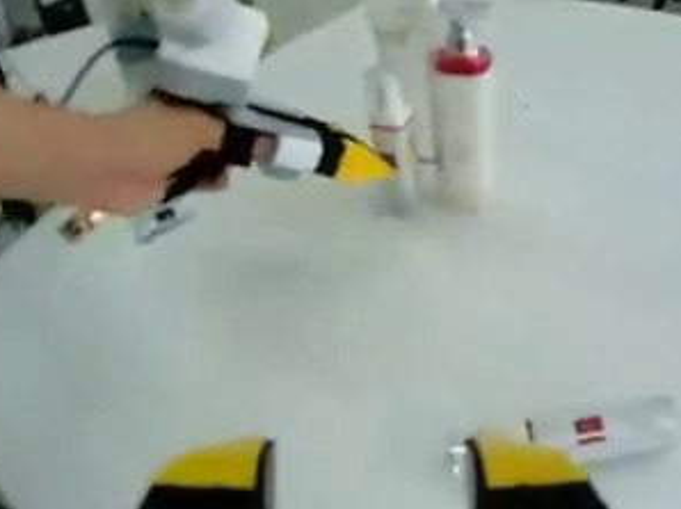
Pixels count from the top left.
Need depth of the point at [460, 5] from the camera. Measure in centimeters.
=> 29.1 cm
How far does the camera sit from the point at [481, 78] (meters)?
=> 0.305 m
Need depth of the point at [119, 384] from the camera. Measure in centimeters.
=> 31.3 cm
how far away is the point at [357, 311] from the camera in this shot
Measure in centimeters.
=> 32.7 cm
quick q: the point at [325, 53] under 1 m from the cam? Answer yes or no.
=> Yes
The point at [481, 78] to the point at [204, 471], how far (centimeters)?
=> 30.0 cm
